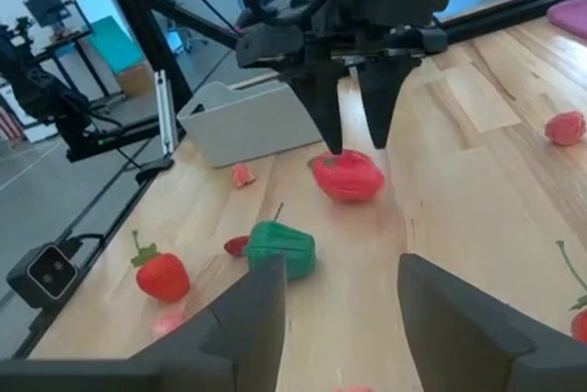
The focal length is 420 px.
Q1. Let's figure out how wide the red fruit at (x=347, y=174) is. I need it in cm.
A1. 6.3 centimeters

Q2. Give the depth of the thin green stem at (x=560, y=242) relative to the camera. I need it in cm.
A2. 27.0 centimeters

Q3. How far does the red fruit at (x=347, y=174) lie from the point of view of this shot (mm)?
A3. 372 millimeters

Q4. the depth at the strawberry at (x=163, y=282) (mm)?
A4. 350 millimeters

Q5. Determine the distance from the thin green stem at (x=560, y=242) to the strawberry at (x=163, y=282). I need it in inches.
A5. 11.8 inches

